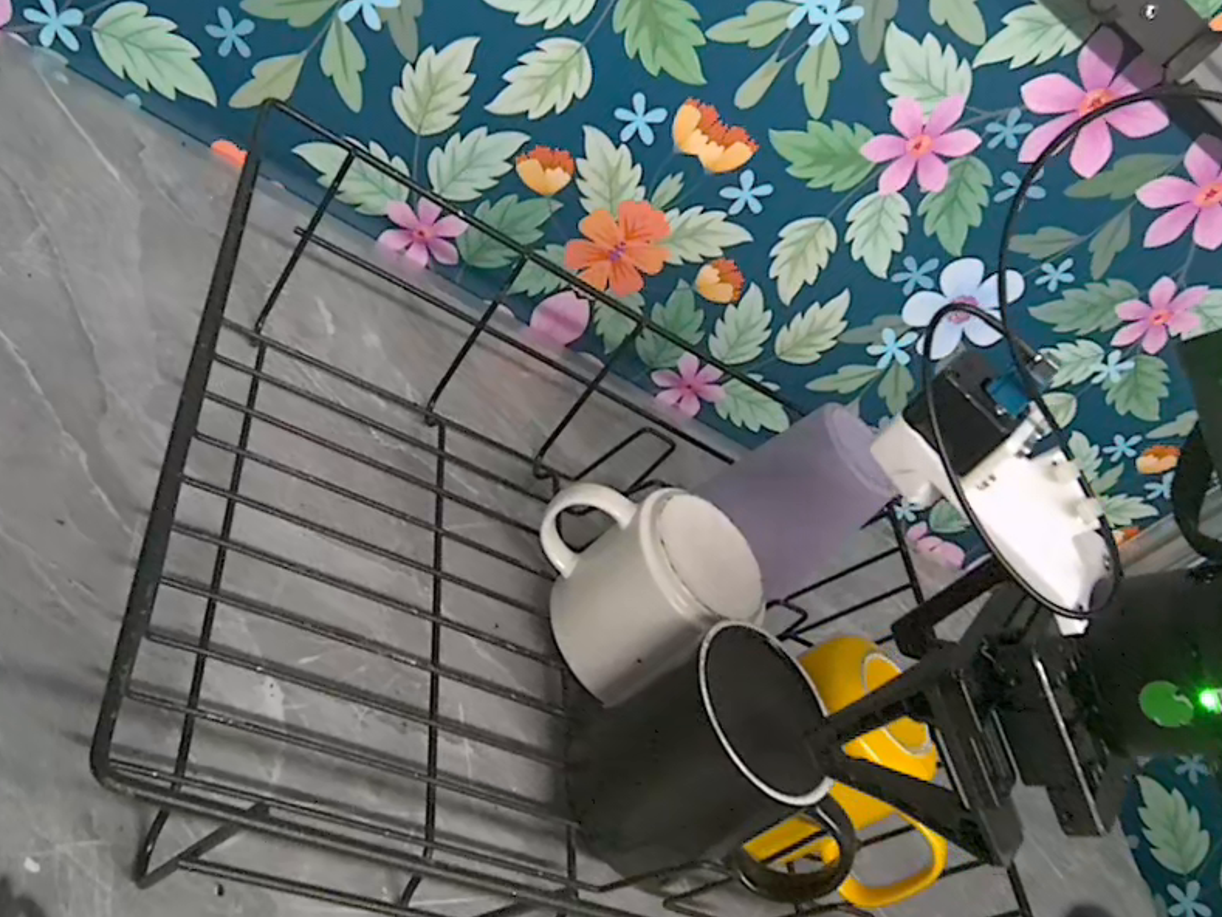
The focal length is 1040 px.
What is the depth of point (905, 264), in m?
0.761
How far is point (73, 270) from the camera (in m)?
0.527
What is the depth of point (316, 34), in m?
0.633
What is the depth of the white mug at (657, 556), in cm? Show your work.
Actual size ≈ 10.2 cm
Opposite edges: (551, 616), (726, 518)
Apparent size = sqrt((726 - 551)^2 + (616 - 518)^2) = 201 px
Depth = focal length * actual size / apparent size = 1040 * 10.2 / 201 = 52.8 cm
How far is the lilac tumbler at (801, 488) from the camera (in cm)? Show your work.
Actual size ≈ 7.6 cm
Opposite edges: (769, 440), (847, 557)
Apparent size = sqrt((847 - 769)^2 + (557 - 440)^2) = 141 px
Depth = focal length * actual size / apparent size = 1040 * 7.6 / 141 = 56.1 cm
